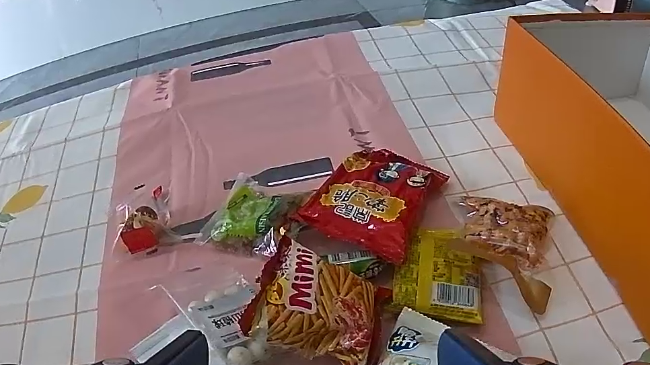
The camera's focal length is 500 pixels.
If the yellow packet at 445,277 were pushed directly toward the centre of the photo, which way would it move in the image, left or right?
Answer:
Left.
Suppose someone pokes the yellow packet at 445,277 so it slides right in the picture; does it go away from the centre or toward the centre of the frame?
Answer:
Away from the centre.
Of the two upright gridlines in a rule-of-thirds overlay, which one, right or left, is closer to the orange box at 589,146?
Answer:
Right.
